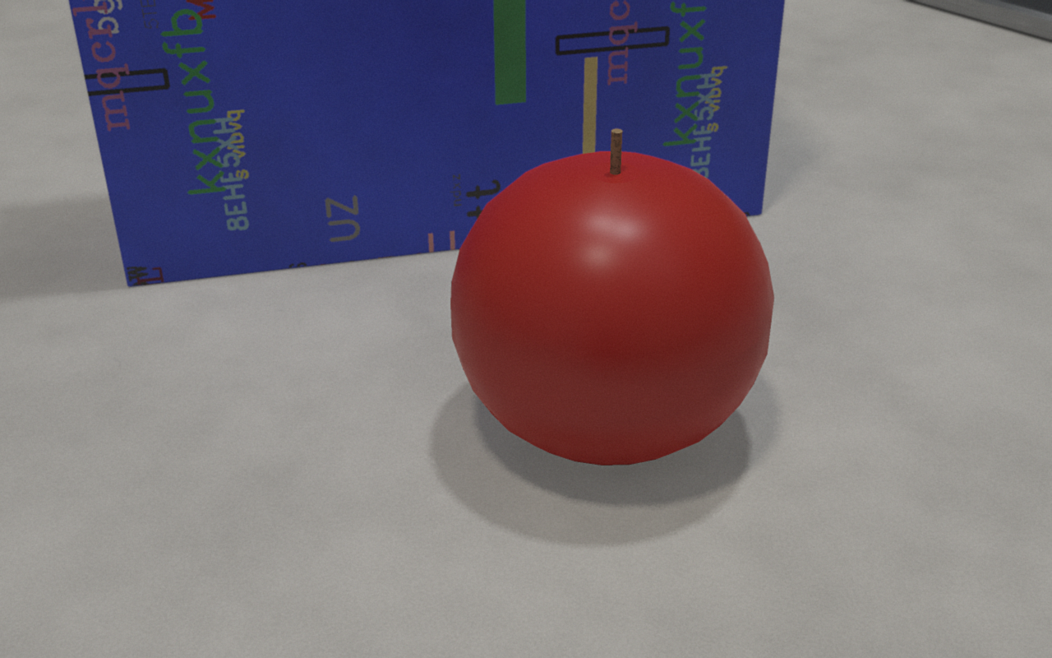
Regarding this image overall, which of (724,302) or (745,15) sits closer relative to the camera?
(724,302)

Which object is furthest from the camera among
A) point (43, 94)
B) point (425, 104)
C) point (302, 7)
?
point (43, 94)

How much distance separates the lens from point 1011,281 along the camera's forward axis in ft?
1.261

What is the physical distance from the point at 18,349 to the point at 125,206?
0.051m

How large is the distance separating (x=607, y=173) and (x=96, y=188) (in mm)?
233

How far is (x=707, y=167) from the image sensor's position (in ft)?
1.335

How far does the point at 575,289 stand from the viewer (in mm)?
267

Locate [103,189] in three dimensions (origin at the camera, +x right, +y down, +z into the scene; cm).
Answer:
(-15.0, -4.9, 44.2)

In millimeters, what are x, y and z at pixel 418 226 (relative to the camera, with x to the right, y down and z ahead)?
(-34, -32, 395)

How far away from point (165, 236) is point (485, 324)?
0.467 ft

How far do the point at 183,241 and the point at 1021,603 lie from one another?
0.253m

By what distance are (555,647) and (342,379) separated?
11.3 centimetres

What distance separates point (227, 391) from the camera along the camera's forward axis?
33.8cm

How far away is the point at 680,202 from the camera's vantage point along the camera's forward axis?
278mm

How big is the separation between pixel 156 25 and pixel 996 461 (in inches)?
9.86

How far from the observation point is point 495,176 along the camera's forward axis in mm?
391

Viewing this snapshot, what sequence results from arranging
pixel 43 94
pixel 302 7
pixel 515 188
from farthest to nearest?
pixel 43 94, pixel 302 7, pixel 515 188

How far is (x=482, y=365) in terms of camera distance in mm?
284

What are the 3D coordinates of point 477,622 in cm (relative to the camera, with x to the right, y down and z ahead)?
(-1.0, 6.2, 26.6)

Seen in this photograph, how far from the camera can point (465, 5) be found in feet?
1.182

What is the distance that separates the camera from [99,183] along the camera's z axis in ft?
1.461

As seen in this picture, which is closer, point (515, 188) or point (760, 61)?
point (515, 188)
